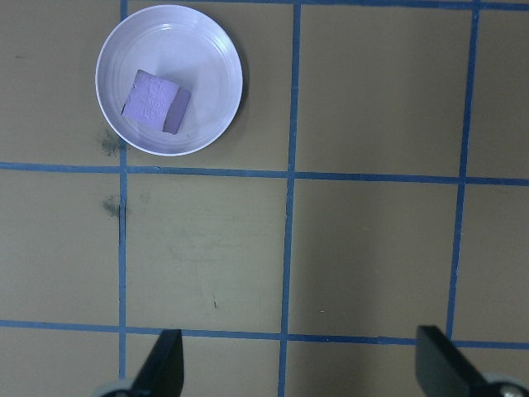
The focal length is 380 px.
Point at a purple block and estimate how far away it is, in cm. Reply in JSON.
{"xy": [157, 102], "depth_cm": 47.7}
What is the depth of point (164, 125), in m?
0.481
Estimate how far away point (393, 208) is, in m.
0.543
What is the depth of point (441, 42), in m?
0.523
